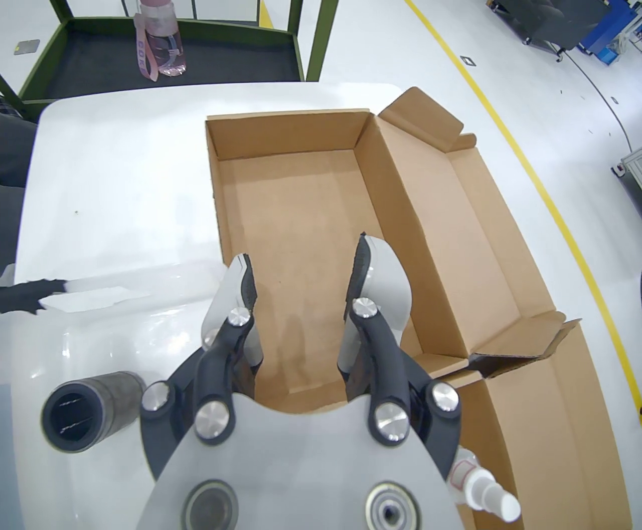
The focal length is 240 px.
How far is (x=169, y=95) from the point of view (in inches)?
13.85

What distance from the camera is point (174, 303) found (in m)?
0.259

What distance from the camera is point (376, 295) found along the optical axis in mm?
99

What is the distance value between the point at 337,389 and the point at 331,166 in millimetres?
289

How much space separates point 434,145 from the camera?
397mm

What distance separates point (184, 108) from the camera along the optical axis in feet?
1.148

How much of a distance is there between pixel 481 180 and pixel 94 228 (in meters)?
0.589

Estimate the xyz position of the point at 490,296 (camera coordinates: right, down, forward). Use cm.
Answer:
(23.1, 5.4, 30.0)

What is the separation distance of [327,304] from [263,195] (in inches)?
6.48

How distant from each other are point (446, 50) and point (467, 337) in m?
2.385

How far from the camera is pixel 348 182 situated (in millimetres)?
349

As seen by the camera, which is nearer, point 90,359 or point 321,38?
point 90,359

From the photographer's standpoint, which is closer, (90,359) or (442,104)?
(90,359)

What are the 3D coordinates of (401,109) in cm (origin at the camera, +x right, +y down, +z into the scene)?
(12.0, -19.8, 31.7)

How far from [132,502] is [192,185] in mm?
344

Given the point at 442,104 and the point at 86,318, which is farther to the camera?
the point at 442,104

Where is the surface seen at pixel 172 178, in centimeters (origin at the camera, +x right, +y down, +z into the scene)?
(-18.6, -10.1, 31.2)

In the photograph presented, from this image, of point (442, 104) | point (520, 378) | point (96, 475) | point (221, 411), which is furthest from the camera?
point (442, 104)

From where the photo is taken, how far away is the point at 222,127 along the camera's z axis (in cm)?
27.7

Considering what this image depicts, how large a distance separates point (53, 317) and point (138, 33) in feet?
2.204

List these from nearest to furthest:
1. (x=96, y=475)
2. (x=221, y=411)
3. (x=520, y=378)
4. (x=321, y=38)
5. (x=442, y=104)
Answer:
(x=221, y=411) < (x=96, y=475) < (x=520, y=378) < (x=321, y=38) < (x=442, y=104)

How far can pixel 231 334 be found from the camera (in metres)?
0.082

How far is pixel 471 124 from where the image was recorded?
4.723 feet
